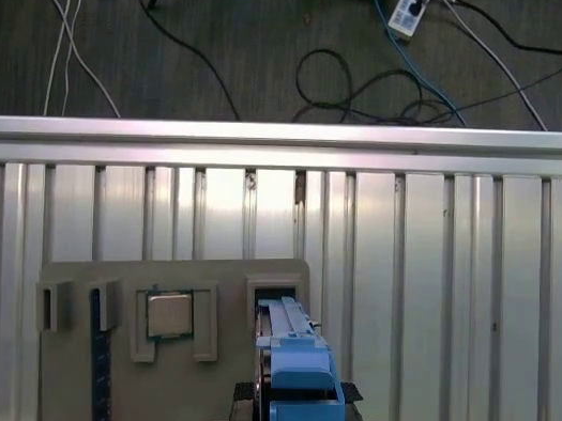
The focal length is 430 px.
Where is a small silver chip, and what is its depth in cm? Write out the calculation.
Location: (168, 311)
Endpoints: (146, 316), (190, 313)
Size in the image = sqrt((190 - 146)^2 + (316 - 313)^2) = 44 px
True size ≈ 3.2 cm
Distance from the camera = focal length * true size / size in the image = 430 * 3.2 / 44 = 31.3 cm
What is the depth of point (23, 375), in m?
0.334
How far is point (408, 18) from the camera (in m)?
1.177
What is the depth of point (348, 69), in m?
1.192
